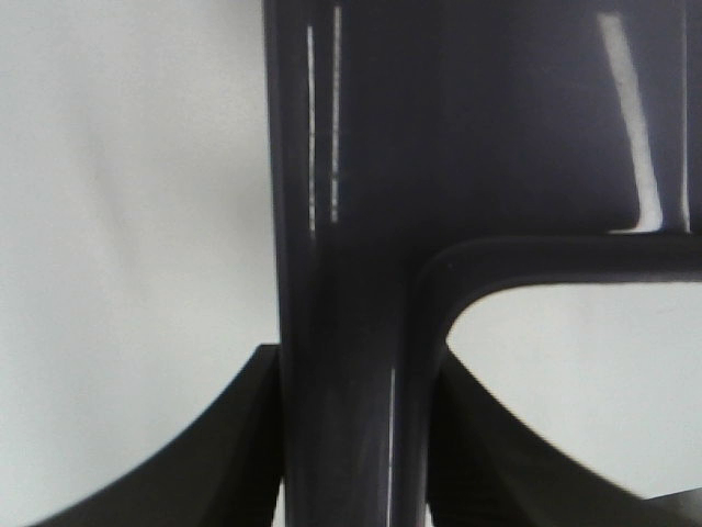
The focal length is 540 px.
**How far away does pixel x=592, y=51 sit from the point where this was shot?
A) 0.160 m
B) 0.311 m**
A

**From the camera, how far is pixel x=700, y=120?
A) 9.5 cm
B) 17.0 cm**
B

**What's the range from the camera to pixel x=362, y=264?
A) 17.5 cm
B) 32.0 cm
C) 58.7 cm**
A

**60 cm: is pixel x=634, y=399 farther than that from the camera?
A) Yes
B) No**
B

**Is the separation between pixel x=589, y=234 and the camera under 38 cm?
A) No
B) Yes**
B

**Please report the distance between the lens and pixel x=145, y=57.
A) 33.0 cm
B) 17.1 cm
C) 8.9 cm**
B

